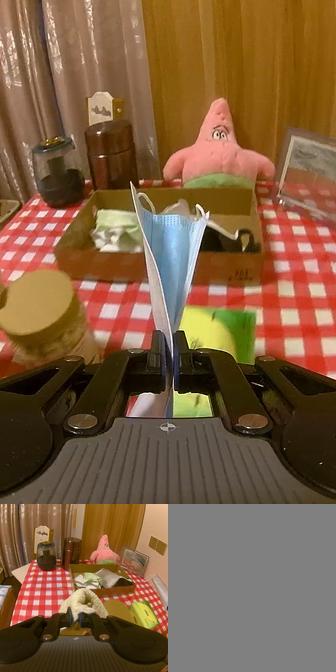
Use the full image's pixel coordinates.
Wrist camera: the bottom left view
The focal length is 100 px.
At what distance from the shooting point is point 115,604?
263 mm

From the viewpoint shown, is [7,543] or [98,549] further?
[7,543]

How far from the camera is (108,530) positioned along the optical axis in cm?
59.5

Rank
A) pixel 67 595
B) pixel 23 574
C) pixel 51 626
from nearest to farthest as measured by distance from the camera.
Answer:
pixel 51 626
pixel 67 595
pixel 23 574

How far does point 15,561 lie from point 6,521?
75.7 centimetres

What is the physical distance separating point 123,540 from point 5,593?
44.73 inches

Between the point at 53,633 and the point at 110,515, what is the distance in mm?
731

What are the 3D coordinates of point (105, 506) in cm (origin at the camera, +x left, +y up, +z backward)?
(-15.8, 54.0, -46.1)

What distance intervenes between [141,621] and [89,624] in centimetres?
29.2

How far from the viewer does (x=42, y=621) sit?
0.081 m

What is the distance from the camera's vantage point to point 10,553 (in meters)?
1.212

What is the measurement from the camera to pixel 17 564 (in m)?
1.385

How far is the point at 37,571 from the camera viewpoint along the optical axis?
530 millimetres

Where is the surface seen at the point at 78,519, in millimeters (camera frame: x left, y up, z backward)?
(36, 577, -658)

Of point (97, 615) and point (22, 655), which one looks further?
point (97, 615)

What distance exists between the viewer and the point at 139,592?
527 mm

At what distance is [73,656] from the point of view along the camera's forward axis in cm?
4.3

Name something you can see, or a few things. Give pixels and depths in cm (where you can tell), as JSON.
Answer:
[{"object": "cream terry towel", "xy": [85, 602]}, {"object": "brown canister", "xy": [72, 551], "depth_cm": 51.3}, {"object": "green tissue pack", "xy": [144, 615], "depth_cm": 30.0}, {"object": "dark glass jar", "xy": [46, 557]}]
